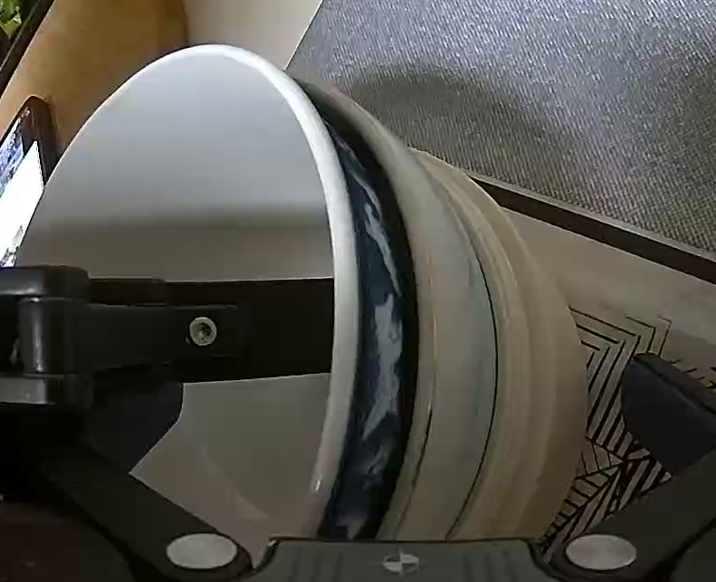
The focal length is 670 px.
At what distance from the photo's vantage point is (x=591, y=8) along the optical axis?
177 mm

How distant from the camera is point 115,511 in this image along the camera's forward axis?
69mm

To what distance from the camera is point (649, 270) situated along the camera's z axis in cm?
15.0

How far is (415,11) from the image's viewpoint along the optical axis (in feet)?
0.727

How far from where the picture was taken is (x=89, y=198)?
162mm

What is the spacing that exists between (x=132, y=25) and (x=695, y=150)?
1.034 ft

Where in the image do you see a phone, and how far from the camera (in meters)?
(18, 180), 0.362 meters

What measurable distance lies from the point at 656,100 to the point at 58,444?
155mm

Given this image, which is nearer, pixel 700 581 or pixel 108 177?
pixel 700 581

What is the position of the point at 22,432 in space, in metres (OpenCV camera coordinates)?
(-0.046, 0.020, 0.085)

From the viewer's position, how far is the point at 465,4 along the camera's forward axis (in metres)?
0.208

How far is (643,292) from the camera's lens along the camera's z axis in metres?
0.149

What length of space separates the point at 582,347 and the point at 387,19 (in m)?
0.140

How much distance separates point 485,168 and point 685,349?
0.077m

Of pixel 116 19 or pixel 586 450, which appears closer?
pixel 586 450

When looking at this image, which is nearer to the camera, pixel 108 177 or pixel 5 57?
pixel 108 177

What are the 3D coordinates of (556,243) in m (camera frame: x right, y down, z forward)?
(0.050, -0.011, 0.168)

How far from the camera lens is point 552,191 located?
17.2 centimetres
